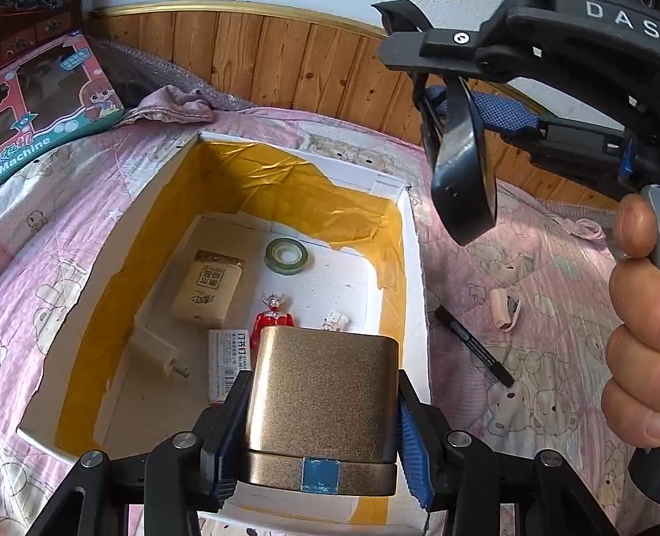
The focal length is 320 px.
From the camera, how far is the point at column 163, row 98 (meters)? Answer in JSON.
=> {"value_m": 0.469}
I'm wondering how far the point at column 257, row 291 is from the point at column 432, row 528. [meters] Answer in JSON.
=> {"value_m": 0.294}
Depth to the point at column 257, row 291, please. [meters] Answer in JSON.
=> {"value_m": 0.332}
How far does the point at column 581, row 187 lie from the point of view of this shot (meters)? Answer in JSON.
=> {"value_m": 0.625}
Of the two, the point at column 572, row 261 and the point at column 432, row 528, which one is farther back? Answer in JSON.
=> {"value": "point at column 572, row 261"}
